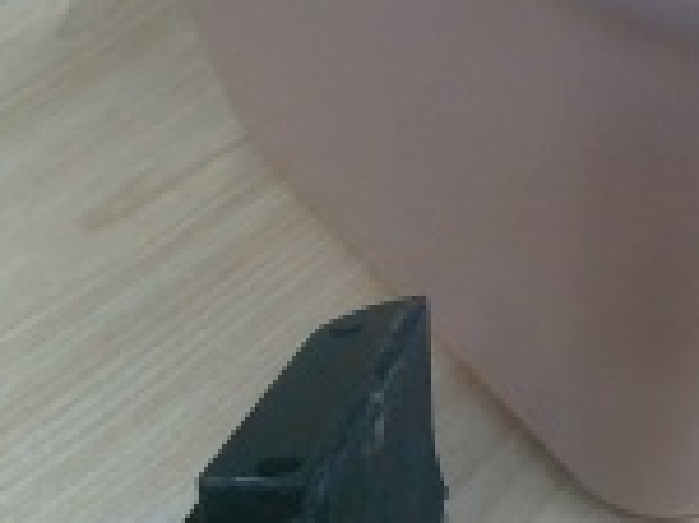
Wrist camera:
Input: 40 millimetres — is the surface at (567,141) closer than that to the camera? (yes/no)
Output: no
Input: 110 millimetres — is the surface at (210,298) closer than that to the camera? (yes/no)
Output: no
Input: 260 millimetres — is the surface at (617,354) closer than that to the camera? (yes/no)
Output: yes
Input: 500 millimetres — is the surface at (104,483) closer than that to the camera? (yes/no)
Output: yes
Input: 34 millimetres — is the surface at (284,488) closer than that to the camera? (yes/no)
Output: no
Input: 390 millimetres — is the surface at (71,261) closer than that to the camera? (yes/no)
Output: yes
